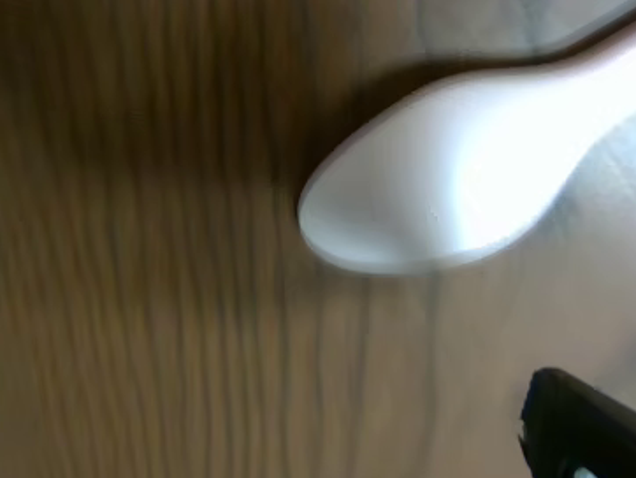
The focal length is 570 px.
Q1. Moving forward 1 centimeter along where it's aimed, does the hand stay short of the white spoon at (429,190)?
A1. Yep

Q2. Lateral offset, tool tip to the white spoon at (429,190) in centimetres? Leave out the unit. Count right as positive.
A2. 3.4

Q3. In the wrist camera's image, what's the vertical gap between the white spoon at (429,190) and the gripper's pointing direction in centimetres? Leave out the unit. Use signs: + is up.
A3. 2.7

